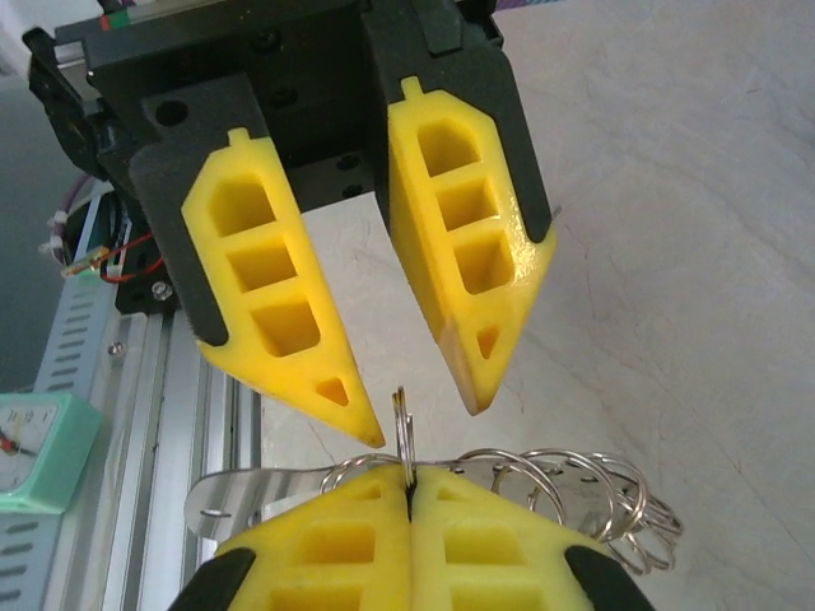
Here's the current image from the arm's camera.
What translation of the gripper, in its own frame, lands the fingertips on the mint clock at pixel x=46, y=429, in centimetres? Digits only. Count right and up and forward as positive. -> (-19.7, -10.8, 14.6)
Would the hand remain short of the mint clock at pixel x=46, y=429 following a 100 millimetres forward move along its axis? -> Yes.
